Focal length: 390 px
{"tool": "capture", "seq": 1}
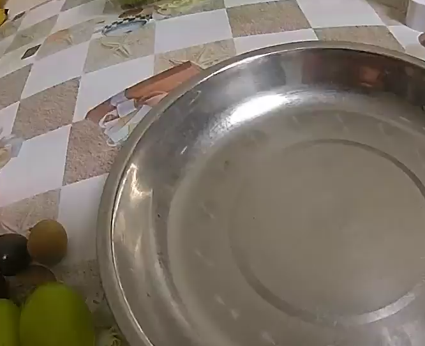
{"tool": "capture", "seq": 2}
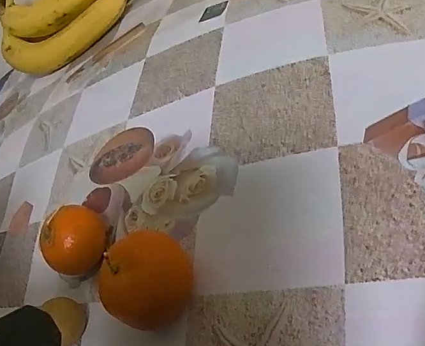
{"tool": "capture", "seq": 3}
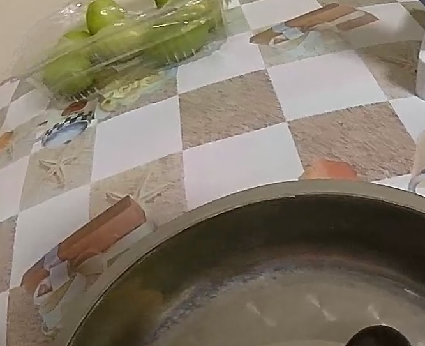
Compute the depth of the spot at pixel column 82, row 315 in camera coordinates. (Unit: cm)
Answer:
16.0
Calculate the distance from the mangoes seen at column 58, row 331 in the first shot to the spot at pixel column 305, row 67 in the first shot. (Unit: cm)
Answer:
20.9
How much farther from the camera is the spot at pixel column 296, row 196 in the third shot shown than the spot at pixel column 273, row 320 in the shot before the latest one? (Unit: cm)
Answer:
2.5
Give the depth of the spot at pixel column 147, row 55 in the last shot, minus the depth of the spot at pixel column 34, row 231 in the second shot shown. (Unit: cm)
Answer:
5.5
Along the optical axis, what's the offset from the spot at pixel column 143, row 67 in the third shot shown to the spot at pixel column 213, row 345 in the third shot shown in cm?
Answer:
-16.0
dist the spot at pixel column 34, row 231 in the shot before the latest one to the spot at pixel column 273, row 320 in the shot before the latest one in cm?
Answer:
19.1
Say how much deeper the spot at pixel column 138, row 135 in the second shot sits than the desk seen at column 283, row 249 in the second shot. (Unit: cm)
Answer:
9.3
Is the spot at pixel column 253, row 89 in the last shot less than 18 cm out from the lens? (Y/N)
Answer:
N
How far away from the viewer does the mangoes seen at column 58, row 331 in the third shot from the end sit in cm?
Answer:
15.9
